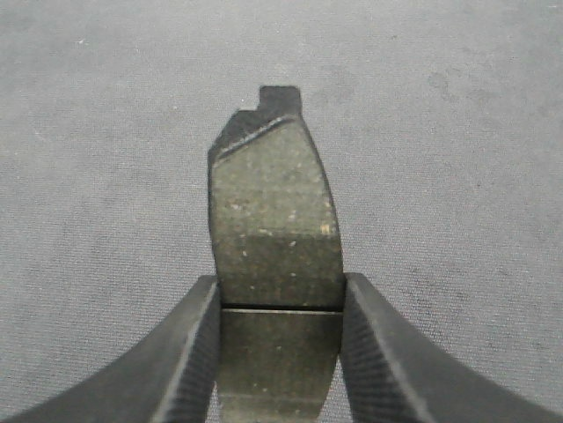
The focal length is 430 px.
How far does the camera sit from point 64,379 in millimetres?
323

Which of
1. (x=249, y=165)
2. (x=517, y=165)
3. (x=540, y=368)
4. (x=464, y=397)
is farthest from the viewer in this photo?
(x=517, y=165)

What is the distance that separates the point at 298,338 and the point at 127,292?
0.266 metres

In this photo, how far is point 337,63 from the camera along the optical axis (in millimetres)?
485

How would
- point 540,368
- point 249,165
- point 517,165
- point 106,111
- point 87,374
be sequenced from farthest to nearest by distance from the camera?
point 106,111
point 517,165
point 87,374
point 540,368
point 249,165

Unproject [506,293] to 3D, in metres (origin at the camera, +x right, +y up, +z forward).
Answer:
(0.169, -0.072, 0.328)

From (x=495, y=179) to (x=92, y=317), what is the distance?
0.356 m

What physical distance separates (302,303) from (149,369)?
58 mm

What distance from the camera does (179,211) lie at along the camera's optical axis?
394 mm

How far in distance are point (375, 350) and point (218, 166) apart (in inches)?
2.43

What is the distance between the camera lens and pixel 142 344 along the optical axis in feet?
0.261

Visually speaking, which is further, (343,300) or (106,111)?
(106,111)

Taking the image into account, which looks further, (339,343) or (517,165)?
(517,165)

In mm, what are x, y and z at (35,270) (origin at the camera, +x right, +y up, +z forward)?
(-209, -62, 374)

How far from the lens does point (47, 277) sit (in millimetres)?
370

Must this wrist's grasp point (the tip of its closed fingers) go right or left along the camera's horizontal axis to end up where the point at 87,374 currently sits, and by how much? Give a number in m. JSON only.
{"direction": "left", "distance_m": 0.143}

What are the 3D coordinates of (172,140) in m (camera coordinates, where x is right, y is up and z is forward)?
(-0.109, 0.057, 0.441)

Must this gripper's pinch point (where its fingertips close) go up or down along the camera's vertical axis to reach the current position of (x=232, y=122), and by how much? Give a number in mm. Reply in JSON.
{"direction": "up", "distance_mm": 51}

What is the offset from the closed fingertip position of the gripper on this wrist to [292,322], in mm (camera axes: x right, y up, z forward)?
(3, -6, 4)

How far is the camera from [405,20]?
0.517 meters

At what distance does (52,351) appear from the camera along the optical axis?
0.335 meters

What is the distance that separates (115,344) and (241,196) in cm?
26.7

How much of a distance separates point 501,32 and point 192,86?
350 millimetres

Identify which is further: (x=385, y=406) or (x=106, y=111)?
(x=106, y=111)

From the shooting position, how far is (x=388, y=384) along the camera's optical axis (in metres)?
0.081

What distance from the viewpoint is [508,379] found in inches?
11.69

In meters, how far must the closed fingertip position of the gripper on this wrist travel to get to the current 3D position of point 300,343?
0.016
